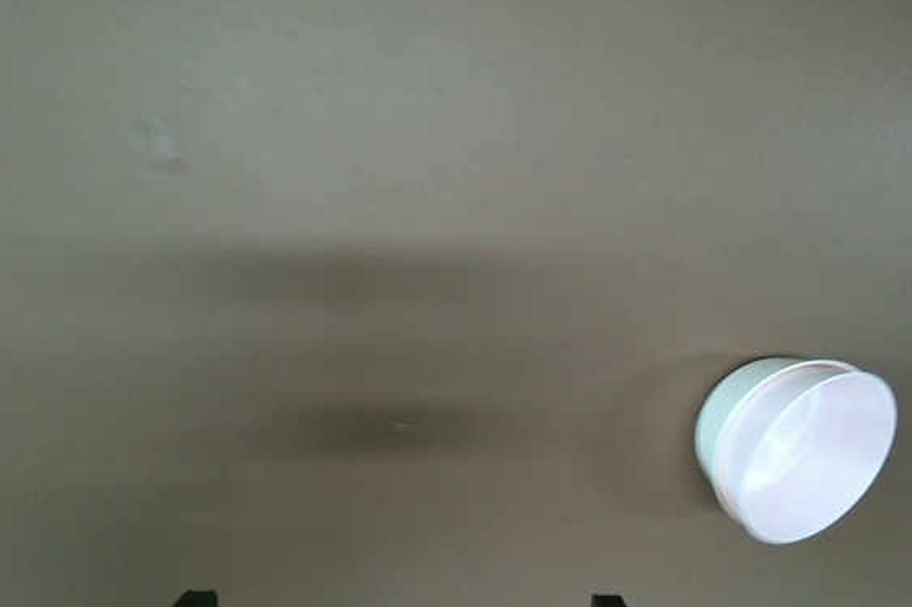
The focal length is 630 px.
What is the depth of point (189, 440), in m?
0.386
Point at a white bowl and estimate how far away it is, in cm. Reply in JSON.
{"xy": [793, 433], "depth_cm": 43.8}
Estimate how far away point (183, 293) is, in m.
0.360
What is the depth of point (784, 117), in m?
0.384
